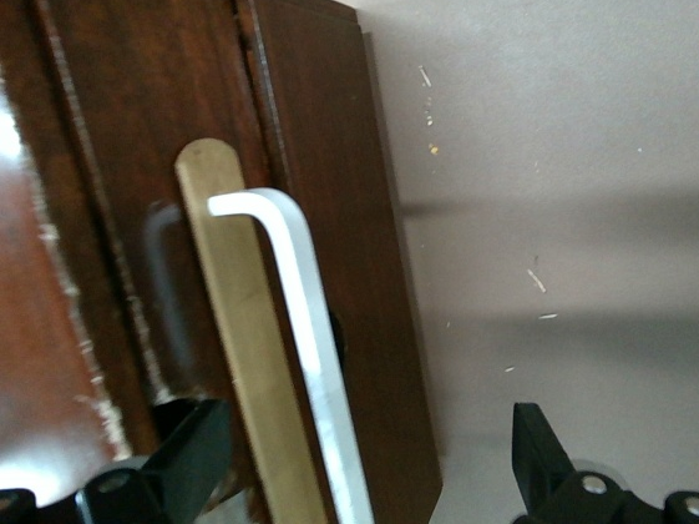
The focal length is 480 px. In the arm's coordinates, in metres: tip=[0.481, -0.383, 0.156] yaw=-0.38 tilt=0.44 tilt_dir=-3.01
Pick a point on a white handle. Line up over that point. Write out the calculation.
White handle: at (269, 206)
Spot straight below the gripper: (483, 255)
Gap right in the image ~ -0.038 m
Gap up in the image ~ 0.068 m
Image right, in the arm's axes = (cos(yaw), sin(yaw)) = (cos(-0.38), sin(-0.38)) = (0.929, -0.371)
Image up, in the arm's axes = (-sin(yaw), cos(yaw)) = (0.371, 0.929)
Move = gap right * image right + gap up * image up = -0.038 * (0.929, -0.371) + 0.068 * (0.371, 0.929) = (-0.010, 0.077) m
Target = tip + move = (0.481, -0.383) + (-0.010, 0.077) = (0.471, -0.306) m
Length of the move = sqrt((-0.010)**2 + 0.077**2) = 0.078 m
Lined up before the move (within 0.02 m)? 0.078 >= 0.02, so no
